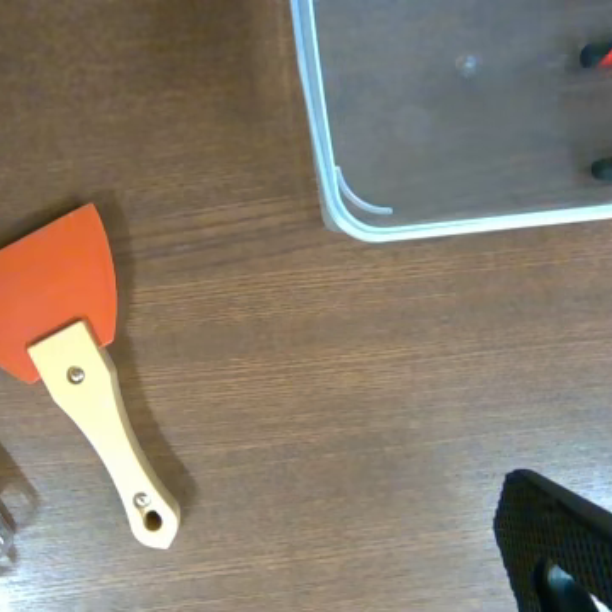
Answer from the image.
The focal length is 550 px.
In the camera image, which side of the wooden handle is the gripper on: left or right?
right
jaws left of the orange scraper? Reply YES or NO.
NO
